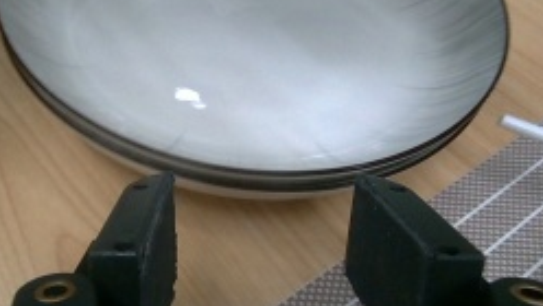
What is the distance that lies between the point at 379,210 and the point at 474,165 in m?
0.116

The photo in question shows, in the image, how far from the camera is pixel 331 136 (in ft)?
0.552

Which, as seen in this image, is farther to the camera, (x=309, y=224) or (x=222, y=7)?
(x=222, y=7)

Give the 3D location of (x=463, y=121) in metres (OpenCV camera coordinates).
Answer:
(0.055, -0.009, 0.146)

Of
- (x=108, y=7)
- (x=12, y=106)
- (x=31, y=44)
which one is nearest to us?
(x=31, y=44)

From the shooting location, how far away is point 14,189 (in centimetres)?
15.0

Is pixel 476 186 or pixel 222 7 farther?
pixel 222 7

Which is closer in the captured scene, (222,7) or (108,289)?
(108,289)

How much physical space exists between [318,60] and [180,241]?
3.66 inches

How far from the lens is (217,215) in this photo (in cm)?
15.7

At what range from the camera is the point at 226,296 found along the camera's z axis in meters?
0.141

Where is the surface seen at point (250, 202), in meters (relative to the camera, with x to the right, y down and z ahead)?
(-0.007, 0.017, 0.162)

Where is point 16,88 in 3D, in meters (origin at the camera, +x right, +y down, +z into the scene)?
(-0.098, -0.025, 0.176)

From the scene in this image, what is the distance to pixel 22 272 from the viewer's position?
134 millimetres

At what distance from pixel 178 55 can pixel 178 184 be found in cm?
7.0

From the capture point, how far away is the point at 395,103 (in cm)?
17.7

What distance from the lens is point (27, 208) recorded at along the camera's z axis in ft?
0.480

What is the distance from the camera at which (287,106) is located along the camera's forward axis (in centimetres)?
18.0

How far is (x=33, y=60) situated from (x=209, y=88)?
0.063m

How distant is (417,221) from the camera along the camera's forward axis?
8.0cm

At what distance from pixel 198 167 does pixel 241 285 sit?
4.4cm

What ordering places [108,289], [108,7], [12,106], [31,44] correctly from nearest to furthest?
1. [108,289]
2. [31,44]
3. [12,106]
4. [108,7]

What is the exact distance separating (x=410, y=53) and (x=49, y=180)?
0.144m
